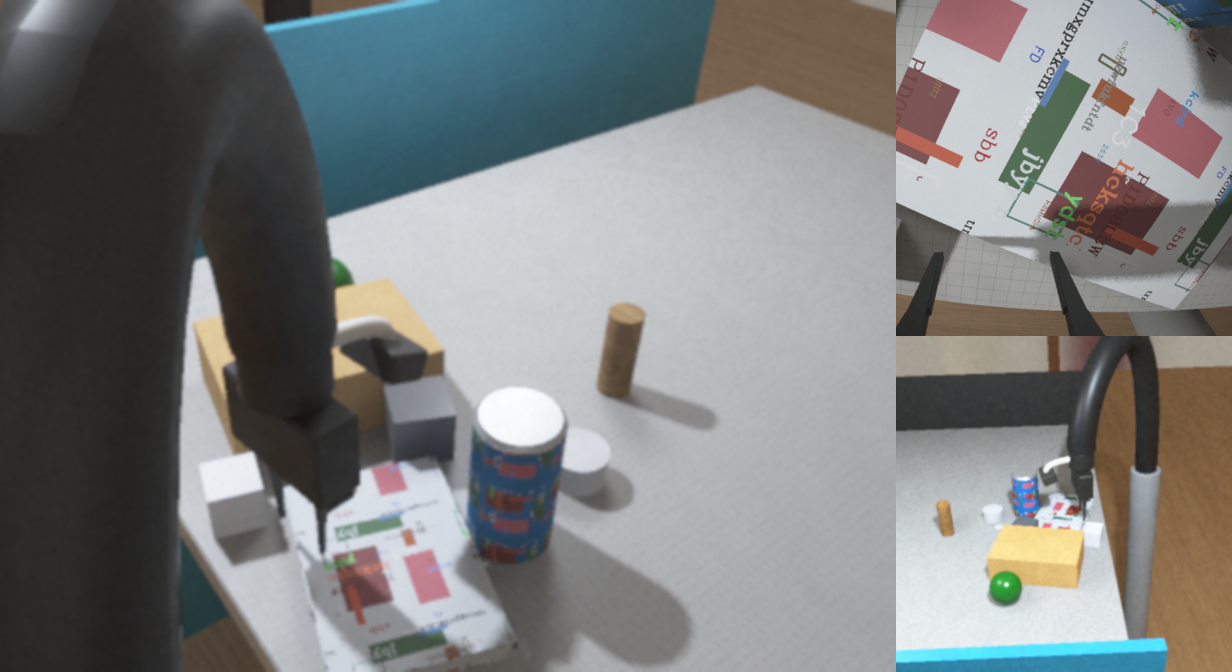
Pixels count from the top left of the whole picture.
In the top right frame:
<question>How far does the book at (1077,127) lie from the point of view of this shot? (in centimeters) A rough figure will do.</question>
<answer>Somewhere near 13 cm.</answer>
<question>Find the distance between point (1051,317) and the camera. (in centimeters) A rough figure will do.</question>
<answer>Estimated at 123 cm.</answer>
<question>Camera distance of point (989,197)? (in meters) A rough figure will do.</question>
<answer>It's roughly 0.13 m from the lens.</answer>
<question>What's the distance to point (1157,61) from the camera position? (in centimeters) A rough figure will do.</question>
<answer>It's 13 cm away.</answer>
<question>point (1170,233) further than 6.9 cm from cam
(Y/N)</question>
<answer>Y</answer>
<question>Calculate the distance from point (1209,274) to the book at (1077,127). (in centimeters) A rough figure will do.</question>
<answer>About 14 cm apart.</answer>
